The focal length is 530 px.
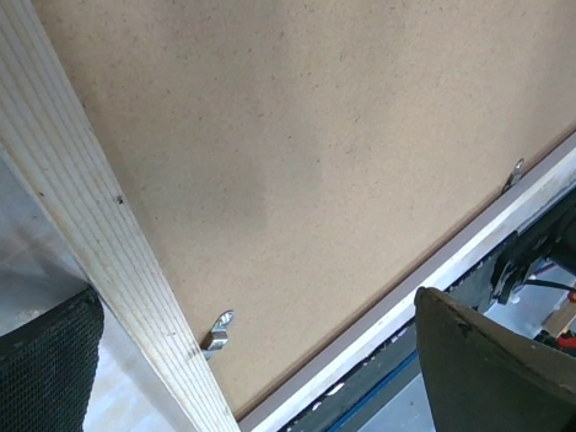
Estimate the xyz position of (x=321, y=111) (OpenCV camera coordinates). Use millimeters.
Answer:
(10, -32, 164)

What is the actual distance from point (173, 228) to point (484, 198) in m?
0.22

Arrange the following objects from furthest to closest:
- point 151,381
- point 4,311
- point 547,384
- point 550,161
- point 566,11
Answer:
point 550,161
point 566,11
point 151,381
point 4,311
point 547,384

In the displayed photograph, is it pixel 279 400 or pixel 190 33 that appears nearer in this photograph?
pixel 190 33

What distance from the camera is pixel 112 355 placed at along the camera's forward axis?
169 millimetres

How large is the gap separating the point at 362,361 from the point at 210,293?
22.2 centimetres

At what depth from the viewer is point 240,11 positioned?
122mm

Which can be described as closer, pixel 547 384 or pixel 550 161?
pixel 547 384

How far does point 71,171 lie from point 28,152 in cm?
1.1

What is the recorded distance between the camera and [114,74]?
0.360 ft

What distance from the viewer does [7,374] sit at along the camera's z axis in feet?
0.29

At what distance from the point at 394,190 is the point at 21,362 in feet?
0.56

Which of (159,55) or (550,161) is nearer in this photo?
(159,55)

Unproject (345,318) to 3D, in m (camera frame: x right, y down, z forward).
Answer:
(0.029, 0.053, 0.276)

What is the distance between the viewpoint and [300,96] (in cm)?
15.3

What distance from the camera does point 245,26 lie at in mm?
126

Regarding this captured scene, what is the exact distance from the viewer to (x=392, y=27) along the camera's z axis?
163 mm

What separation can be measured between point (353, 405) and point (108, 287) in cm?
32.1

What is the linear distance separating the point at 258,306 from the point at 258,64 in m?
0.10

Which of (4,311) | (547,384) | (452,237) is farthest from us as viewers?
(452,237)

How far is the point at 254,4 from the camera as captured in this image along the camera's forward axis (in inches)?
4.88

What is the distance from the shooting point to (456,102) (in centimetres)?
22.1

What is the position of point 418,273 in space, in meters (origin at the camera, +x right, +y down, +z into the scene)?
(0.073, 0.033, 0.304)
